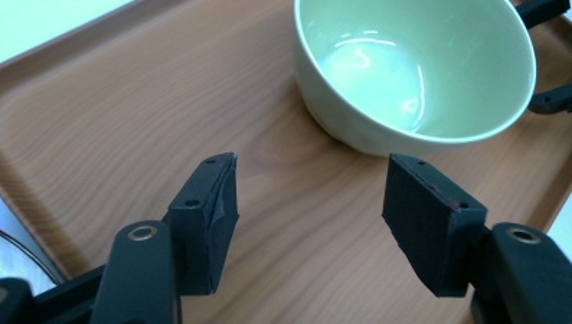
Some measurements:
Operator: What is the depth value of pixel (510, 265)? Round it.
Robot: I'd say 6 centimetres.
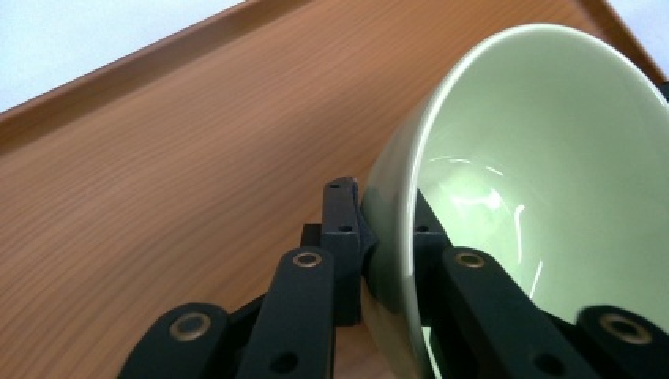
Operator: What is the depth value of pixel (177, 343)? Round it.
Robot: I'd say 5 centimetres.
